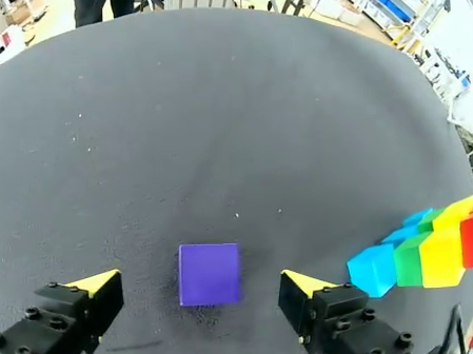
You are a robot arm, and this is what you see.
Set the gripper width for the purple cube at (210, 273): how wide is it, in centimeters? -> 2.9 cm.
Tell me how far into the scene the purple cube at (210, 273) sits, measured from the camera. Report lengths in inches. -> 3.9 in.
